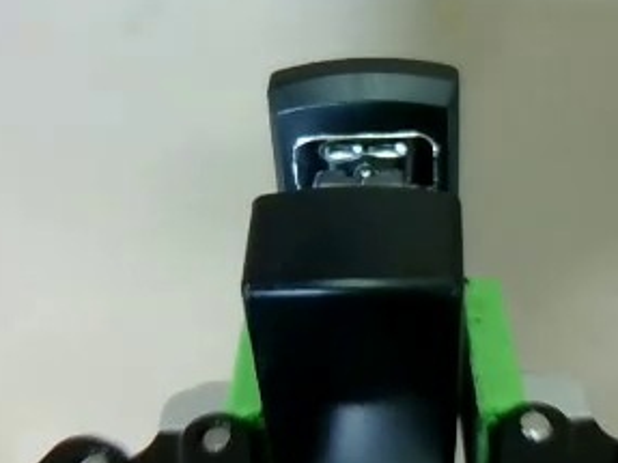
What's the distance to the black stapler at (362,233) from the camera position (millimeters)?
111 millimeters.
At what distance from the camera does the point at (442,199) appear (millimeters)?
114 millimeters.
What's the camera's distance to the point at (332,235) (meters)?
0.111 meters.
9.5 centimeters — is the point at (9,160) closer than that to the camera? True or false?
False.
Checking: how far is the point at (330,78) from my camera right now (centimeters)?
13.0 centimeters.
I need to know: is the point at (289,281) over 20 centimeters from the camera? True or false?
False.
